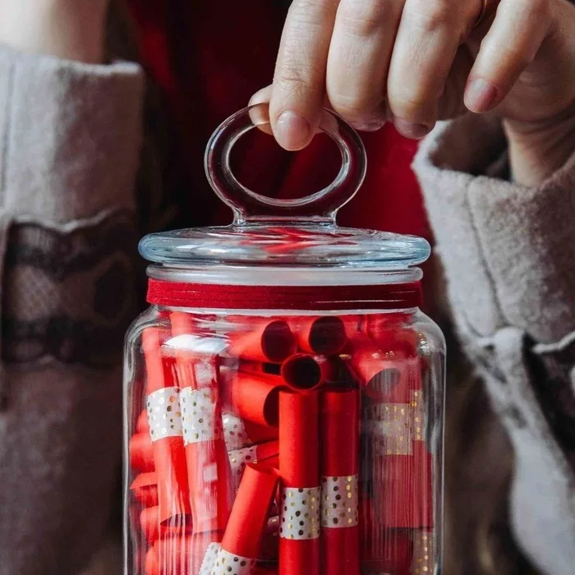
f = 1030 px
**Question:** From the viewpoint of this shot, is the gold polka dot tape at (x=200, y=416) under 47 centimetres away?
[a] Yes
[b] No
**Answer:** a

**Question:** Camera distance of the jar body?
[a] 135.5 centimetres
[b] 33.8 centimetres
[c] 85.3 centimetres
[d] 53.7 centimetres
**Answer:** b

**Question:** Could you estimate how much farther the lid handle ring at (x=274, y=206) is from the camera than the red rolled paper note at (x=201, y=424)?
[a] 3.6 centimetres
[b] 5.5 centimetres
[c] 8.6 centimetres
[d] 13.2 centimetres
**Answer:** b

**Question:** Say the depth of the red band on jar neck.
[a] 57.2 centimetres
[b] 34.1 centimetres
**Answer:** b

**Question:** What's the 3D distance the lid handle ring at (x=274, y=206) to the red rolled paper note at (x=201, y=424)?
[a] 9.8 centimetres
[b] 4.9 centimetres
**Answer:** a

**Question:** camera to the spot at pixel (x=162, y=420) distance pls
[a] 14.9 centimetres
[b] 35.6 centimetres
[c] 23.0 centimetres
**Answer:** b

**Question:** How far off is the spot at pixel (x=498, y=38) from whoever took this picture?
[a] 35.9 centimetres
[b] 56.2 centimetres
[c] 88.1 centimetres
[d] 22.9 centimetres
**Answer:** a

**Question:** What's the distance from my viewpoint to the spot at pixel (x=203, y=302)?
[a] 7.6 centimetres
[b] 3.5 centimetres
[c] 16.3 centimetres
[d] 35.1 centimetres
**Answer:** d

